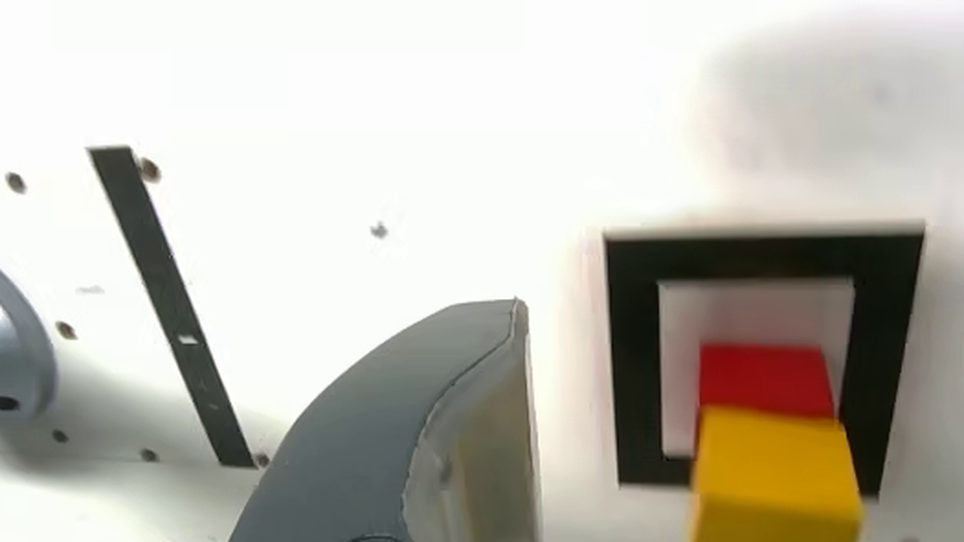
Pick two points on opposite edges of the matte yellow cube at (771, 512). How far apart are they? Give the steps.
Physical size ≈ 4.0 cm
Endpoints: (695, 503), (859, 523)
Apparent size = sqrt((859 - 695)^2 + (523 - 503)^2) = 165 px
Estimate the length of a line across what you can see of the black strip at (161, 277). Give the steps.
Physical size ≈ 14.7 cm
Endpoints: (108, 148), (240, 465)
Apparent size = sqrt((240 - 108)^2 + (465 - 148)^2) = 343 px
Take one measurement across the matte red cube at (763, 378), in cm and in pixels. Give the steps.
Physical size ≈ 4.0 cm
Endpoints: (701, 375), (829, 383)
Apparent size = sqrt((829 - 701)^2 + (383 - 375)^2) = 128 px
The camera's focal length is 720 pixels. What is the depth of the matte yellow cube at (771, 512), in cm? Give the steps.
Depth = focal length * physical size / apparent size = 720 * 4.0 / 165 = 17.5 cm
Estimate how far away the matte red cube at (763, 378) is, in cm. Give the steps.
Depth = focal length * physical size / apparent size = 720 * 4.0 / 128 = 22.5 cm
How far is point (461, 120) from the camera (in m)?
0.229
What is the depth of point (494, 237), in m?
0.247
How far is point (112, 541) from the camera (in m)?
0.393
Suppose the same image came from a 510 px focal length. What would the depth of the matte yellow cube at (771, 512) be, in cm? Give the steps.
Depth = focal length * physical size / apparent size = 510 * 4.0 / 165 = 12.4 cm
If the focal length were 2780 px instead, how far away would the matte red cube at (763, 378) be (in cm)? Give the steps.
Depth = focal length * physical size / apparent size = 2780 * 4.0 / 128 = 86.9 cm
